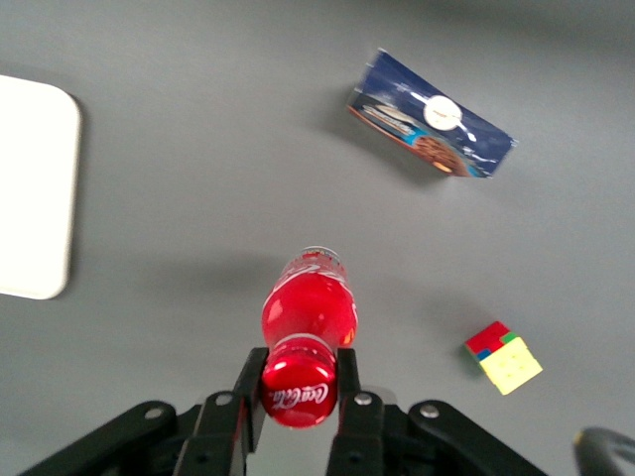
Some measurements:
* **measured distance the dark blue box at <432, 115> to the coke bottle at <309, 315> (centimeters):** 25
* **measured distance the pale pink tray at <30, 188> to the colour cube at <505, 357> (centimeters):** 62
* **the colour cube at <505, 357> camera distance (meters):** 0.46
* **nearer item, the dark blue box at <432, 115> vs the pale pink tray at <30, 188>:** dark blue box
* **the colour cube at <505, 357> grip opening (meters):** 0.06
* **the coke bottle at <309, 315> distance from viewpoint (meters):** 0.18
